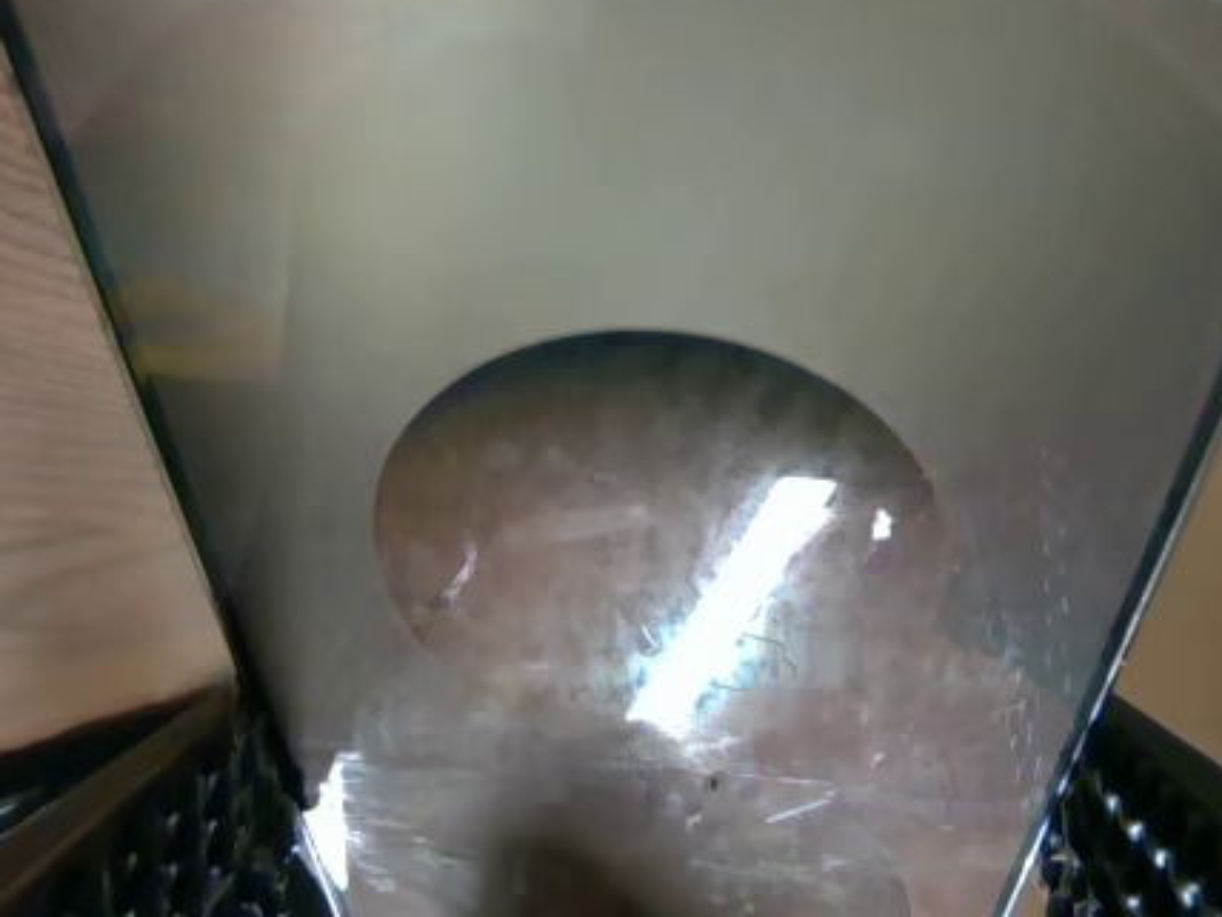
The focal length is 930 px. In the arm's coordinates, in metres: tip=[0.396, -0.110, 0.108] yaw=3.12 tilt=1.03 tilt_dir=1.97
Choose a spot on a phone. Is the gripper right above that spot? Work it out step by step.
Phone: pixel (689, 232)
Going straight down, the gripper lands at: (683, 731)
Gap right in the image ≈ 0.022 m
Gap up in the image ≈ 0.035 m
Image right, in the arm's axes = (cos(yaw), sin(yaw)) = (cos(3.12), sin(3.12)) = (-1.000, 0.022)
Image up, in the arm's axes = (-sin(yaw), cos(yaw)) = (-0.022, -1.000)
Move = gap right × image right + gap up × image up = 0.022 × (-1.000, 0.022) + 0.035 × (-0.022, -1.000) = (-0.023, -0.035) m
New position = tip + move = (0.396, -0.110) + (-0.023, -0.035) = (0.373, -0.145) m
Distance to move = √((-0.023)² + (-0.035)²) = 0.042 m
Lined up (within 0.02 m)? 0.042 ≥ 0.02, so no
